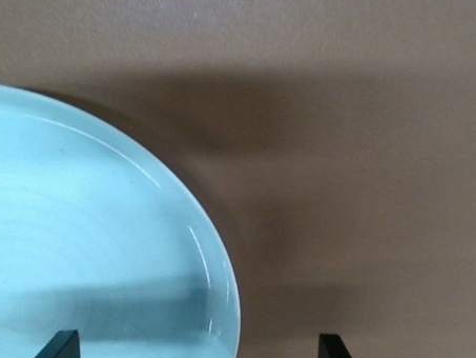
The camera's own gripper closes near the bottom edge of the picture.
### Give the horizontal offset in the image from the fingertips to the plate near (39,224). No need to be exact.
Something like 7 cm to the left.

